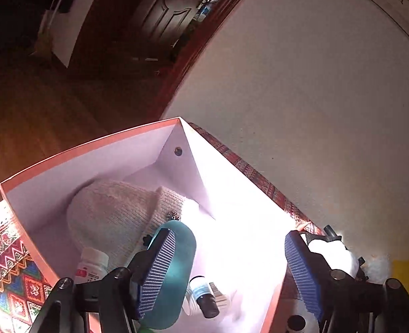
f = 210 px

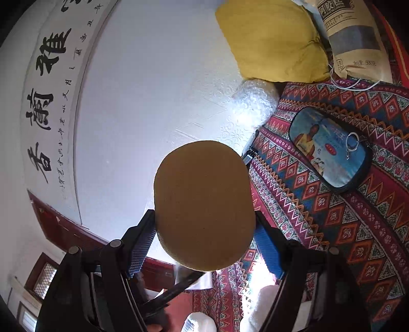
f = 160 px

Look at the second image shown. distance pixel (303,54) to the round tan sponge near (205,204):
42.3 cm
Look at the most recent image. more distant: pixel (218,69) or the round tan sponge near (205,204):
Pixel (218,69)
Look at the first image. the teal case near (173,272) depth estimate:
23.9 cm
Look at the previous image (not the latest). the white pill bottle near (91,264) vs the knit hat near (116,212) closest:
The white pill bottle
